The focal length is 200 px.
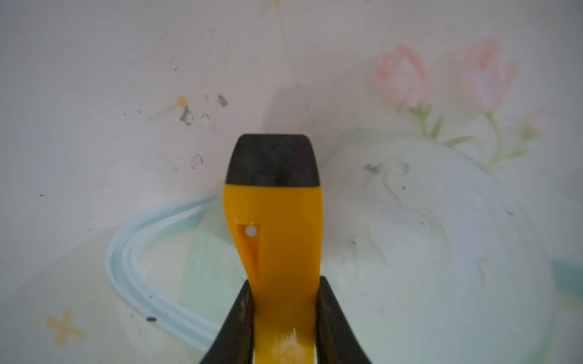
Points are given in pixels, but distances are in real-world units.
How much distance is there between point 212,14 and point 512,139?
0.508ft

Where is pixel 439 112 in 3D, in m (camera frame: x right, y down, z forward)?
(0.074, -0.029, 0.098)

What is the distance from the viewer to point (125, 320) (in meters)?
0.119

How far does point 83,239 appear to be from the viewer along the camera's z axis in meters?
0.115

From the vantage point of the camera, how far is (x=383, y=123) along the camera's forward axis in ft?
0.328

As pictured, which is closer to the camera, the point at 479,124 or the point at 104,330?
the point at 479,124

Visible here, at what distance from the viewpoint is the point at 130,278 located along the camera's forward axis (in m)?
0.116

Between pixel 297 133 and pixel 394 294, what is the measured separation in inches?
3.74

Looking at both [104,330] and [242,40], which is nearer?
[242,40]

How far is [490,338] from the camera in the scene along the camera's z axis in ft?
0.355

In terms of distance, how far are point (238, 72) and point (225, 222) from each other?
0.236 feet

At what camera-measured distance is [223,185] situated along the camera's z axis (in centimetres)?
10.7

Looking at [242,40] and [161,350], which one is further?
[161,350]

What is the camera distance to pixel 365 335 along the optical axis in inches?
4.39

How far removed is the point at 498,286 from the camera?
10.5 cm

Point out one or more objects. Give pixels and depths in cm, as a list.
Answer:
- yellow art knife (278,220): 7.2 cm

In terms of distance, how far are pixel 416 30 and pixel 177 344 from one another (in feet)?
0.655

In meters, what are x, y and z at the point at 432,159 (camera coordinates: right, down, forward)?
(0.072, -0.008, 0.101)
